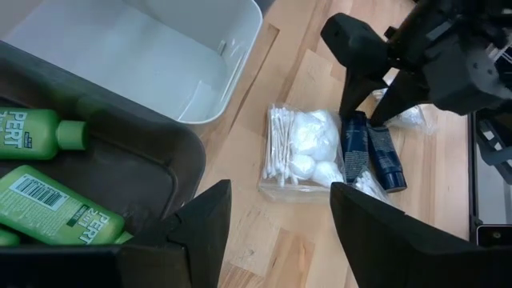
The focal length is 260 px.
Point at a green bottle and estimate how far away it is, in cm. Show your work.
Position in the image: (34, 132)
Edges: (43, 159), (44, 110)
Apparent size = √((44 − 43)² + (159 − 110)²) = 49 px
Actual size ≈ 3.5 cm
Distance from the camera = focal length × actual size / apparent size = 260 × 3.5 / 49 = 18.6 cm
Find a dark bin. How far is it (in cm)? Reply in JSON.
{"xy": [136, 172], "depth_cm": 22.2}
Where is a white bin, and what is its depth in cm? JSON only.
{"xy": [161, 50], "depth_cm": 26.6}
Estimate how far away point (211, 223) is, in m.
0.076
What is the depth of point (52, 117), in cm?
18.5
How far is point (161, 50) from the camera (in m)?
0.266
